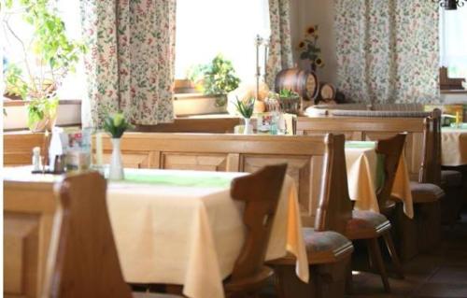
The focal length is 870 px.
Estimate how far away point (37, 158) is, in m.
3.81
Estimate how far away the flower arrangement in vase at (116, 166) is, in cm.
367.2
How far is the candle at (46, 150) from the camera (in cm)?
388.7
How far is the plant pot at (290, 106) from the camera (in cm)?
858.6
